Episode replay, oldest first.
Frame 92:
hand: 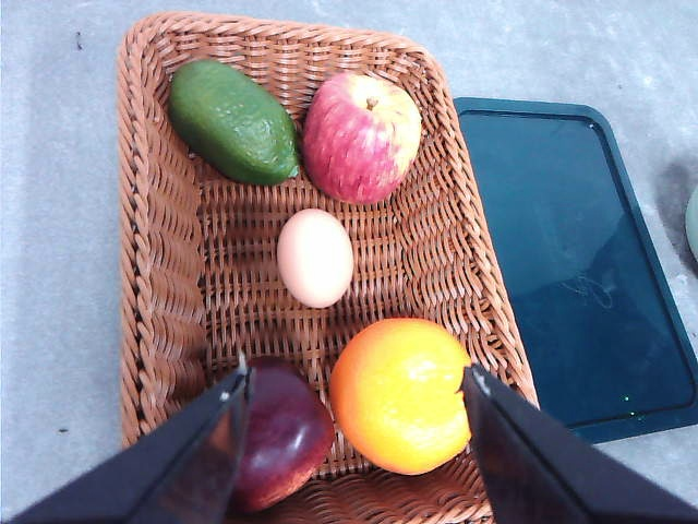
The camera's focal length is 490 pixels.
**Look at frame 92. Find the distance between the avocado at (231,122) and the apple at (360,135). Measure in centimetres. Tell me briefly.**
About 7.2 centimeters, straight-line.

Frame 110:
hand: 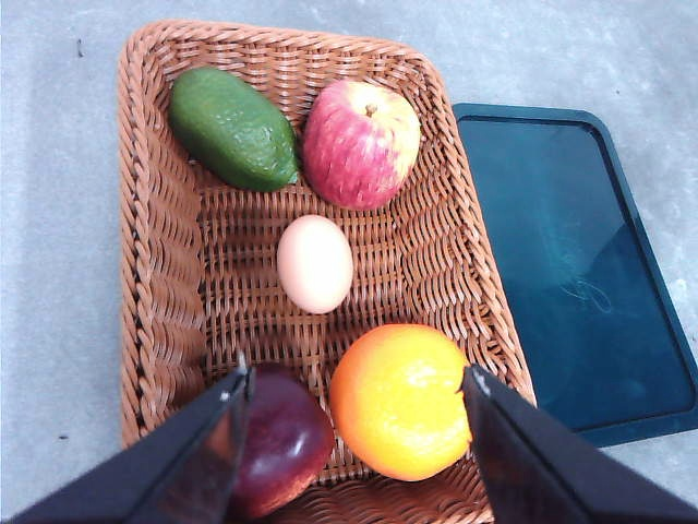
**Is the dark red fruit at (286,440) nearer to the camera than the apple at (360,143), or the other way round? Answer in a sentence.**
The nearer one is the dark red fruit.

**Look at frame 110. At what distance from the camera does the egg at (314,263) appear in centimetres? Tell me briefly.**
Roughly 27.3 centimeters from the viewpoint.

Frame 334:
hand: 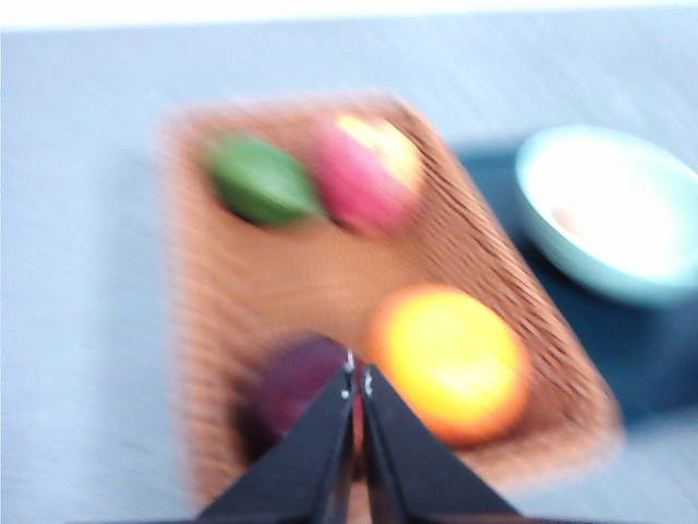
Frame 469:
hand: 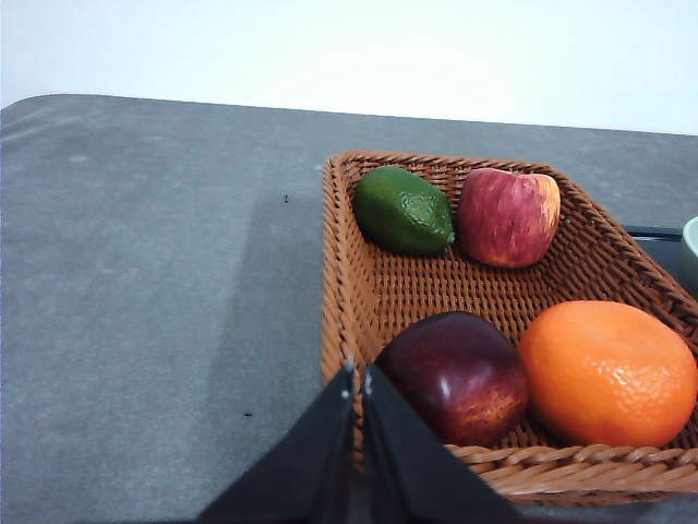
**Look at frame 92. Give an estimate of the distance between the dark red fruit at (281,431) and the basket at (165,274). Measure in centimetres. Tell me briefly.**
approx 9.8 centimeters

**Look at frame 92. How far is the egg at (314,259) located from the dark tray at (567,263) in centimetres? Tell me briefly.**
Around 21.3 centimeters.

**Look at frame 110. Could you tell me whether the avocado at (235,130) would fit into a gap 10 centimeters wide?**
Yes

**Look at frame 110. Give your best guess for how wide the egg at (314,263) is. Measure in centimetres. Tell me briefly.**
Looks like 4.3 centimeters.

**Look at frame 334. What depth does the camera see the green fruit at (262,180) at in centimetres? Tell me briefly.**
Looks like 34.2 centimeters.

